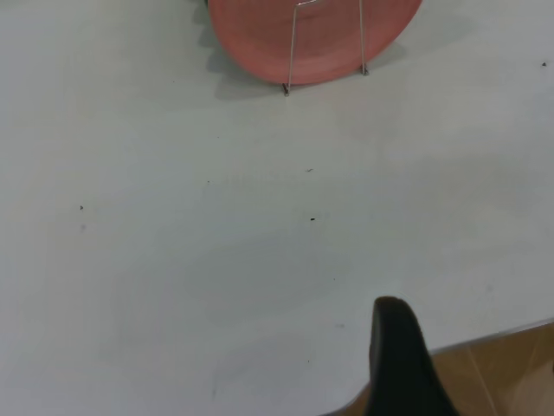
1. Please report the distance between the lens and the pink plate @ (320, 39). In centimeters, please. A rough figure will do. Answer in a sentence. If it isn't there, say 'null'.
The camera's distance to the pink plate @ (320, 39) comes out to 52 cm.
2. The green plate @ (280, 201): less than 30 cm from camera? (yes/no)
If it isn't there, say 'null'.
null
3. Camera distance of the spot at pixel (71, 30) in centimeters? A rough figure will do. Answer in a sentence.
Looking through the camera, the spot at pixel (71, 30) is about 59 cm away.
